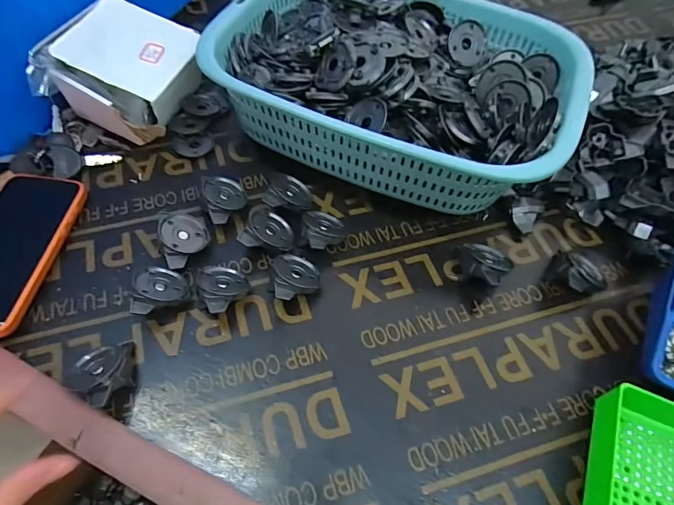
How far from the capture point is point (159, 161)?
17.33 inches

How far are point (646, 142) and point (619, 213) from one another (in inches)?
2.77

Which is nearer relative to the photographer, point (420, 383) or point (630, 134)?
point (420, 383)

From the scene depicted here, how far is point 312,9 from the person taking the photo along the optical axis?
479 mm

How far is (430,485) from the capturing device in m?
0.290

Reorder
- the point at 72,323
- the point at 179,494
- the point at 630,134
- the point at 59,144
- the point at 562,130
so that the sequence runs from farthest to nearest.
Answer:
the point at 630,134 > the point at 59,144 > the point at 562,130 > the point at 72,323 > the point at 179,494

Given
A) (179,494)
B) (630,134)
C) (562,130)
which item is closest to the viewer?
(179,494)

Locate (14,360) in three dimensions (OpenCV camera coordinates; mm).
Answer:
(-252, 85, 300)

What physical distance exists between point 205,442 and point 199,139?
0.314 m

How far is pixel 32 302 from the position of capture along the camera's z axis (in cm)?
32.8

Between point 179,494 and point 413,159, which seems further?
point 413,159

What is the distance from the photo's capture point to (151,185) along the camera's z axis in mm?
422

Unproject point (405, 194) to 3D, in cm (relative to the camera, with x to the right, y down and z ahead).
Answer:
(6.2, -5.2, 40.8)

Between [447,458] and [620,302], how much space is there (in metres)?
0.227

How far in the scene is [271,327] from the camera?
0.347 m

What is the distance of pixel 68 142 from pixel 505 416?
0.482 m

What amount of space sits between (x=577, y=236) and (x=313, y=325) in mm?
281

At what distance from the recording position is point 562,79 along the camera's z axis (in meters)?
0.442

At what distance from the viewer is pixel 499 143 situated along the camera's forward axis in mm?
382

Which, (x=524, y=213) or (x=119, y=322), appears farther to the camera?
(x=524, y=213)

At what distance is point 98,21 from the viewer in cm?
44.4

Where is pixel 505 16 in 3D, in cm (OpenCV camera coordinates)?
(16.7, -23.5, 46.5)

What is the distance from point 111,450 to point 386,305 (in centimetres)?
24.1
